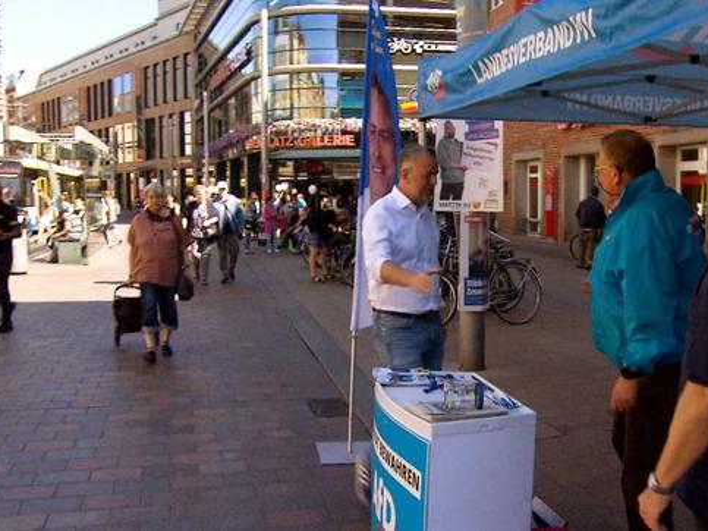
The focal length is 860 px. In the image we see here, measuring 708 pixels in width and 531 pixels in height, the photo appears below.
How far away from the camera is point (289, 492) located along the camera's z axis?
4.64 m

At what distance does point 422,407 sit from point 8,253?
825cm

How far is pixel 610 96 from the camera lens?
243 inches

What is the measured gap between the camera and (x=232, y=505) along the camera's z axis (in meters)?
4.46

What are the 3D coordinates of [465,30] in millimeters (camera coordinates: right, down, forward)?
(912, -1925, 7007)

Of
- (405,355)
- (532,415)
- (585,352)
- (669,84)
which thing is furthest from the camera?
(585,352)

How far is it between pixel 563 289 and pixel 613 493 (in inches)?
372

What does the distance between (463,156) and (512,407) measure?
4445 mm

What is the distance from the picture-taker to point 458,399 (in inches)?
118

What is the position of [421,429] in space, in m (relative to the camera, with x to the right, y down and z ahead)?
(0.22, 0.54, 2.81)

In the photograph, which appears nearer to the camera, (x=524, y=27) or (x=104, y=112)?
(x=524, y=27)

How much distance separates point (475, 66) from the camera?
5065mm

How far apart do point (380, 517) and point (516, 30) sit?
2619 mm

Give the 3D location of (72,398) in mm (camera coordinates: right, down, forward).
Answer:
(-2176, 1027, 6778)

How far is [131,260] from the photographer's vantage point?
8245 millimetres

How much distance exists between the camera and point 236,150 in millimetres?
45666

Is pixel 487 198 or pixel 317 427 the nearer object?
pixel 317 427

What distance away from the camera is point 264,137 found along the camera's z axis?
32.9m

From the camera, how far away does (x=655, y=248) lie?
300cm

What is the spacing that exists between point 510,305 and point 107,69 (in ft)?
241

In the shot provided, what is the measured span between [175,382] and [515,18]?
4376mm

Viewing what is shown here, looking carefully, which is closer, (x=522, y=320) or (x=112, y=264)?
(x=522, y=320)

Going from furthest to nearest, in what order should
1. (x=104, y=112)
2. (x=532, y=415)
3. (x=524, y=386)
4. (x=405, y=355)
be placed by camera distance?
1. (x=104, y=112)
2. (x=524, y=386)
3. (x=405, y=355)
4. (x=532, y=415)
